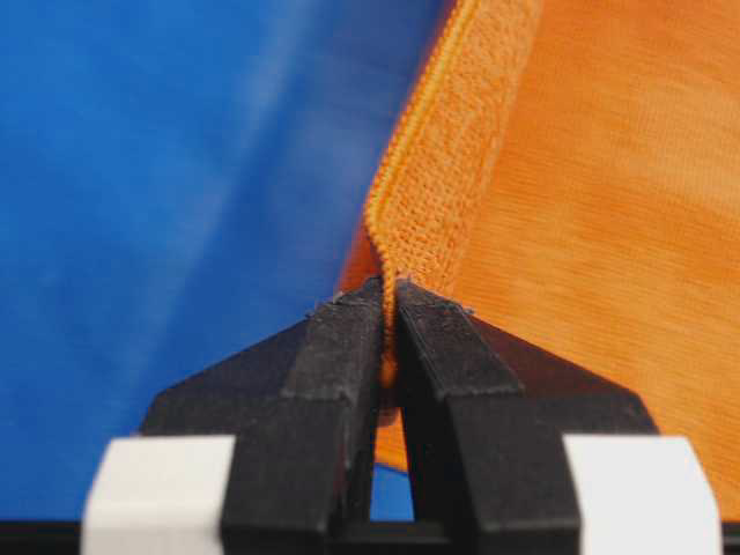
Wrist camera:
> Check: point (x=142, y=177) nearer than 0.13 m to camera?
No.
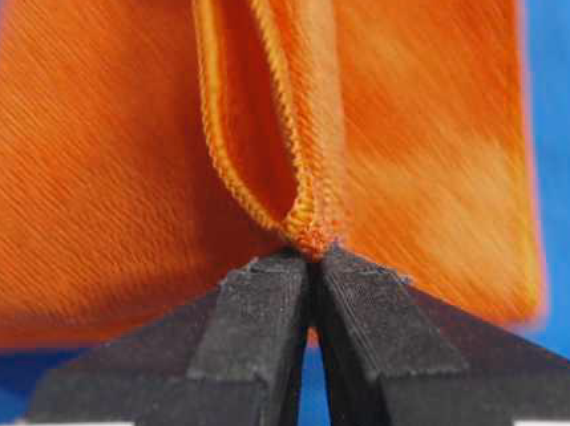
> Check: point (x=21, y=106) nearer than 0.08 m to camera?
No.
